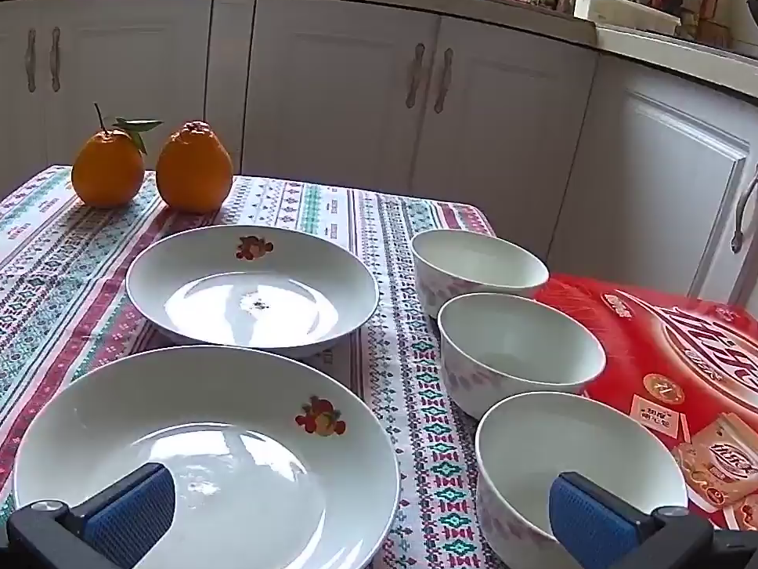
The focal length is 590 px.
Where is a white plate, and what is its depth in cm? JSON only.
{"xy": [250, 286], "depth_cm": 45.6}
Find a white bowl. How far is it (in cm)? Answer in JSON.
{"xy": [538, 435], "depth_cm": 29.9}
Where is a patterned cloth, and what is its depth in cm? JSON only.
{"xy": [37, 272], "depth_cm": 43.8}
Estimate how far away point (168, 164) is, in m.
0.542
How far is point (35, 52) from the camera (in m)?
1.000
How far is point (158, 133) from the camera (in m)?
1.149
